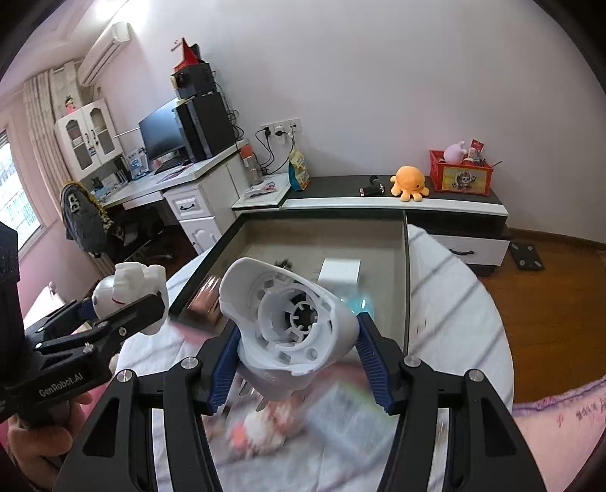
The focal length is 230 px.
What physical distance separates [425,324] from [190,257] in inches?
73.29

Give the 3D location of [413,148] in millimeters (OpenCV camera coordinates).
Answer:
(644, -619, 1089)

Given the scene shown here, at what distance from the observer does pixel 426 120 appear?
0.95 metres

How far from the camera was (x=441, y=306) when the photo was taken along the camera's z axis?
0.794ft

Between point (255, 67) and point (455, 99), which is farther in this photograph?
point (255, 67)

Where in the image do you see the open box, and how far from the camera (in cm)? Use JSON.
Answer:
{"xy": [406, 273], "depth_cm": 23.6}

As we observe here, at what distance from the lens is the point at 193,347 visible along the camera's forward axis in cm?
28.0

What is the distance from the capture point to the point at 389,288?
28.3cm

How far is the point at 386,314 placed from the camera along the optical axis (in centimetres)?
25.6

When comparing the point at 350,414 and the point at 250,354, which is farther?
the point at 350,414

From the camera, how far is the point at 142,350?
0.28 metres

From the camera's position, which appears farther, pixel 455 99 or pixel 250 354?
pixel 455 99

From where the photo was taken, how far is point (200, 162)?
1151 mm

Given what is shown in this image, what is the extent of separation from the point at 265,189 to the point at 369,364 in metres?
1.25

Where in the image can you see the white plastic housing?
(292, 326)

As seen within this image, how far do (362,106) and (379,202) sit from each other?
56.0 cm

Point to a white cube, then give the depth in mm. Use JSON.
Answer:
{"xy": [339, 271], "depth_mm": 294}

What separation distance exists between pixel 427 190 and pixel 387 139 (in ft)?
1.24

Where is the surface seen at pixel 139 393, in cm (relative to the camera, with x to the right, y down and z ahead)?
(-5.5, 4.7, 5.7)

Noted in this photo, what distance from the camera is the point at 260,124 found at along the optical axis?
4.130 ft
